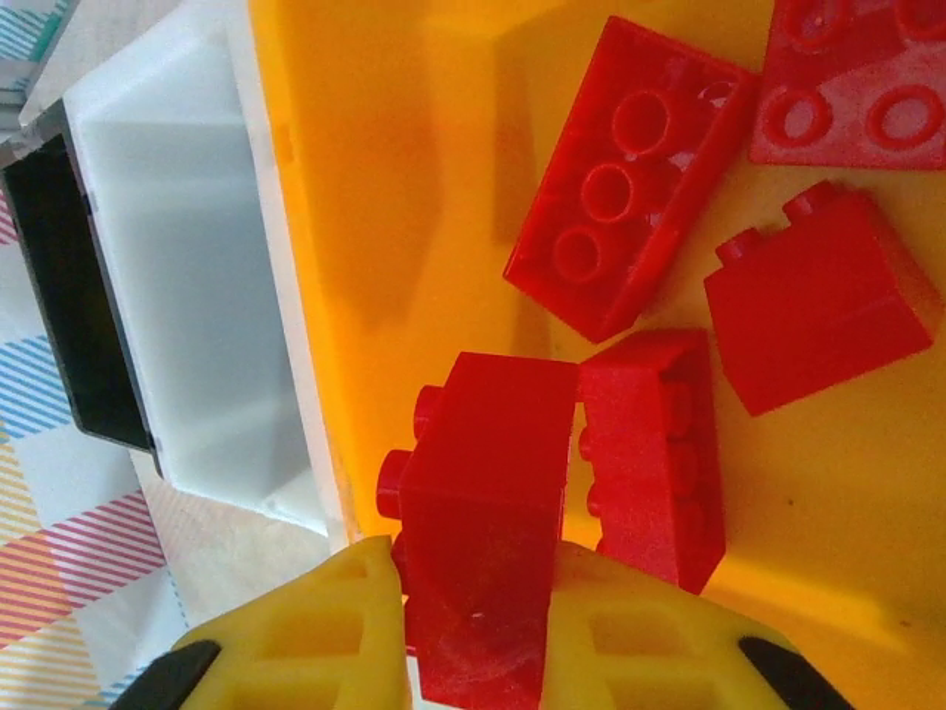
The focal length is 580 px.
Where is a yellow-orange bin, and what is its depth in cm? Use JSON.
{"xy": [385, 178], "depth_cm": 12.5}
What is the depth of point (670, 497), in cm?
13.2
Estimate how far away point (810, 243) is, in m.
0.108
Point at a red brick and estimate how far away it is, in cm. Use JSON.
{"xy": [485, 503], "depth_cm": 6.8}
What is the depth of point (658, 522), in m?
0.135
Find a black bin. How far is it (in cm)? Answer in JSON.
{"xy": [67, 311], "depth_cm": 29.0}
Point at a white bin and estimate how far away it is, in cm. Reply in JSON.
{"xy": [178, 296], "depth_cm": 21.2}
